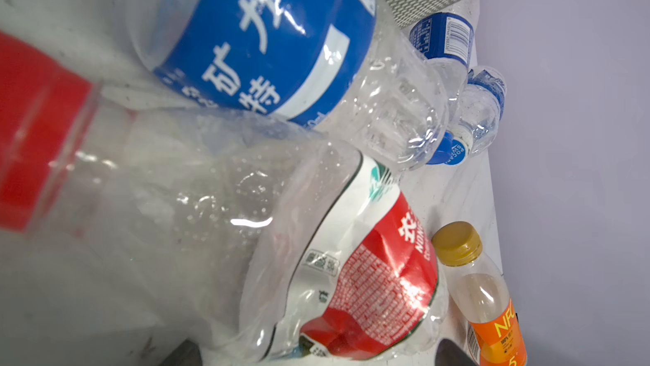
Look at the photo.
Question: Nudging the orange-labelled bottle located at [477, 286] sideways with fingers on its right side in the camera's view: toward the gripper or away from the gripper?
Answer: toward the gripper

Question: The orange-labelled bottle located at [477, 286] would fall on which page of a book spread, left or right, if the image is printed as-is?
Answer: right

